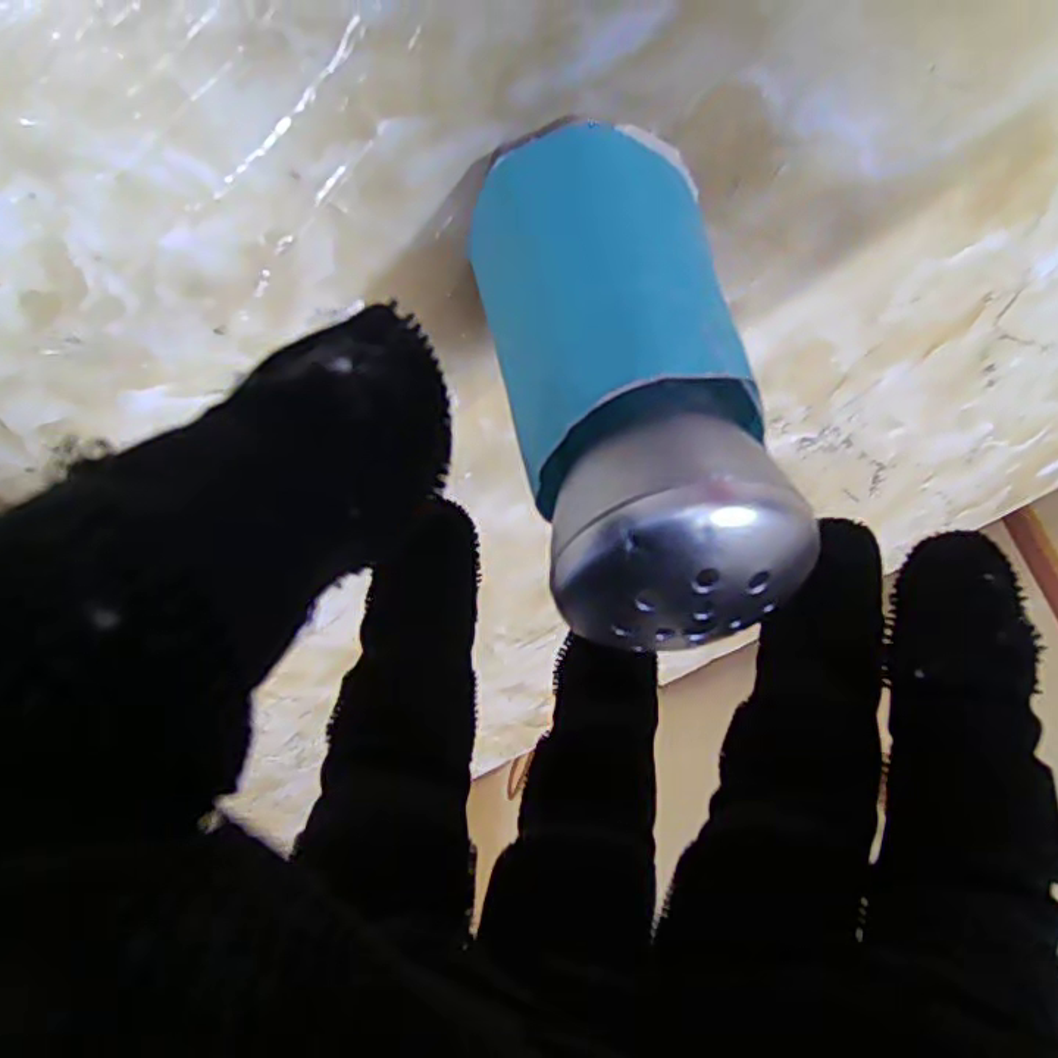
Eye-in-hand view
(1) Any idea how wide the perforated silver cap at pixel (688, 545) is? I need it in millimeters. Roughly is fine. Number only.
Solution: 34
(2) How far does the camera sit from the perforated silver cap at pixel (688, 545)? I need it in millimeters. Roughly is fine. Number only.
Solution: 105
